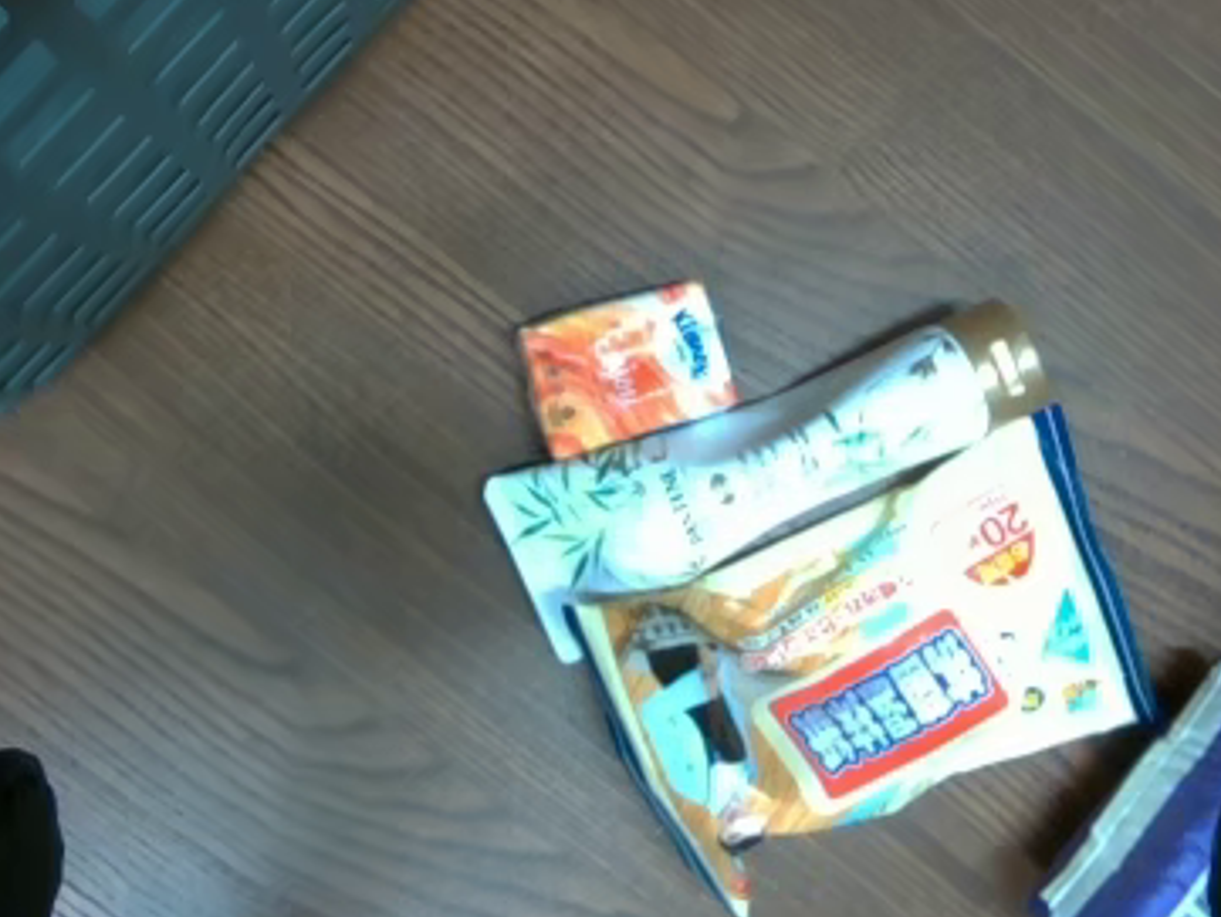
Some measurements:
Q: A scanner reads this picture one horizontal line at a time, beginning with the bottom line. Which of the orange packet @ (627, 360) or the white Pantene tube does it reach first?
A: the white Pantene tube
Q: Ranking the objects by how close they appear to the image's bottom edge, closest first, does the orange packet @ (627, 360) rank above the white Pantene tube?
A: no
